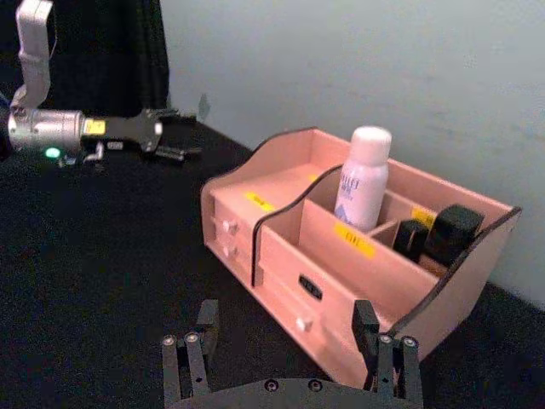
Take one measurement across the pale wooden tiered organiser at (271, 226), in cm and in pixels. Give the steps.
Actual size: about 32.5 cm
Edge pixels: (202, 206), (470, 311)
Size in the image = sqrt((470 - 202)^2 + (311 - 206)^2) = 288 px
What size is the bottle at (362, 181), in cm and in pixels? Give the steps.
Actual size: about 9.6 cm
Edge pixels: (353, 225), (374, 127)
Size in the image = sqrt((374 - 353)^2 + (225 - 127)^2) = 100 px
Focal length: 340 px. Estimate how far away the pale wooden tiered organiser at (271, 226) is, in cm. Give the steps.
Depth = focal length * actual size / size in the image = 340 * 32.5 / 288 = 38.4 cm
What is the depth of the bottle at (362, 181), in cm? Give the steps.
Depth = focal length * actual size / size in the image = 340 * 9.6 / 100 = 32.6 cm
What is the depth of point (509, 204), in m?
0.39
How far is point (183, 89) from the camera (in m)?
0.98
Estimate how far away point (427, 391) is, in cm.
29.1
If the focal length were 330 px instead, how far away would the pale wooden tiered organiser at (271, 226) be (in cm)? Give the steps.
Depth = focal length * actual size / size in the image = 330 * 32.5 / 288 = 37.2 cm
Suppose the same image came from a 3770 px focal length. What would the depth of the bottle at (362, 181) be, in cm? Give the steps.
Depth = focal length * actual size / size in the image = 3770 * 9.6 / 100 = 361.9 cm
